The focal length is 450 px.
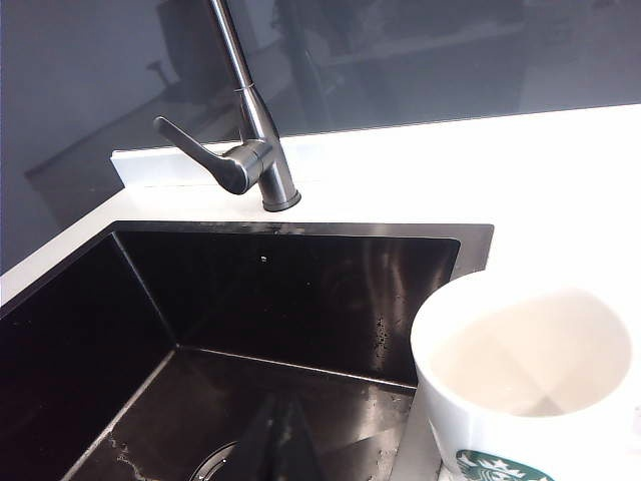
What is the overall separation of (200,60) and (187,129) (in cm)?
10.7

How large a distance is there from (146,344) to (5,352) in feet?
0.59

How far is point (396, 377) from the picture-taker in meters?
0.52

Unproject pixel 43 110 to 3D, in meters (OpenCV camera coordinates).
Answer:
(-0.450, -0.204, 0.727)

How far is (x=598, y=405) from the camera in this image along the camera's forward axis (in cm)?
15.6

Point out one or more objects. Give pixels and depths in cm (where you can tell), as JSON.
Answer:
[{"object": "mug", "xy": [530, 391]}, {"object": "dark sink basin", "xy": [321, 292], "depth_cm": 49.1}]

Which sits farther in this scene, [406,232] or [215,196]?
[215,196]

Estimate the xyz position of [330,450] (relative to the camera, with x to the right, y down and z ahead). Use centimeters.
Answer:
(0.4, 22.7, 49.1)

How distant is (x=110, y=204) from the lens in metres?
0.71

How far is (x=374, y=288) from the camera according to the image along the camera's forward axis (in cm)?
45.9

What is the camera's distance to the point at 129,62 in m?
0.61

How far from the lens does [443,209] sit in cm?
45.6

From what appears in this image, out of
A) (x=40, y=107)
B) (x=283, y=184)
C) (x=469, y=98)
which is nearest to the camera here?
(x=469, y=98)

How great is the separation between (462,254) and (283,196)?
0.24 metres

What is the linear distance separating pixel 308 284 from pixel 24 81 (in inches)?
22.78

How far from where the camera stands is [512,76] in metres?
0.45

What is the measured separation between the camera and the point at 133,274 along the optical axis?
0.62 m

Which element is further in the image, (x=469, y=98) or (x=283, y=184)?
(x=283, y=184)
